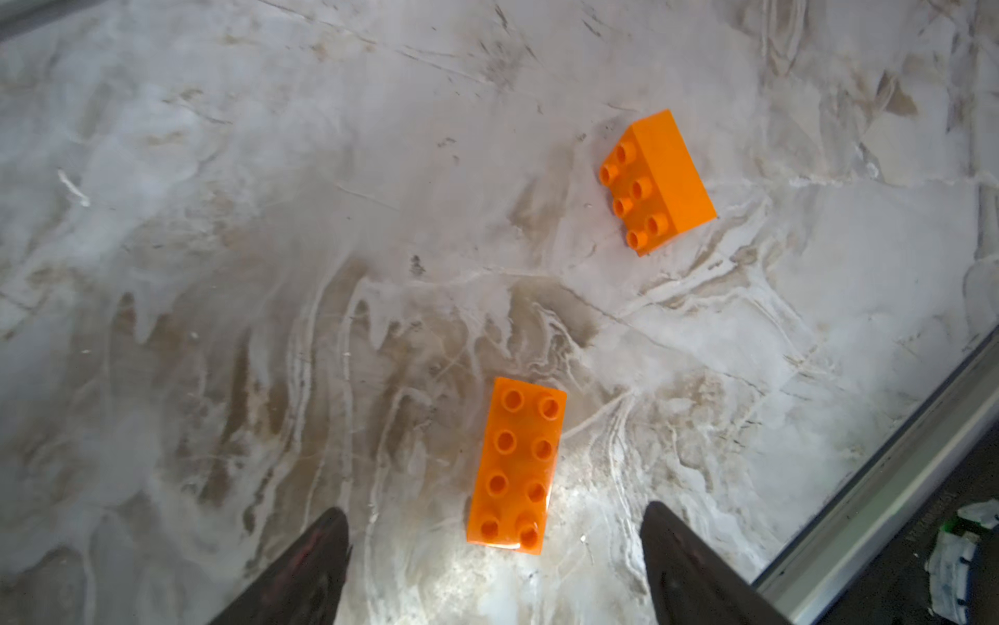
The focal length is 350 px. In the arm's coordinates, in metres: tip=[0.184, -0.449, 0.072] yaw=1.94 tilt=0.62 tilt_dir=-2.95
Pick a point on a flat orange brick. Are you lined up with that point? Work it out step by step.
Flat orange brick: at (516, 467)
Going straight down, the gripper lands at: (473, 481)
Offset right in the image ≈ 0.018 m
Offset up in the image ≈ 0.004 m
Image right, in the arm's axes = (cos(yaw), sin(yaw)) = (cos(1.94), sin(1.94)) = (-0.361, 0.933)
Image up, in the arm's axes = (-sin(yaw), cos(yaw)) = (-0.933, -0.361)
Move = offset right × image right + offset up × image up = 0.018 × (-0.361, 0.933) + 0.004 × (-0.933, -0.361) = (-0.010, 0.015) m
Goal = tip + move = (0.184, -0.449) + (-0.010, 0.015) = (0.174, -0.434) m
Distance to move = √((-0.010)² + 0.015²) = 0.018 m
Lined up (within 0.02 m)? 0.018 < 0.02, so yes
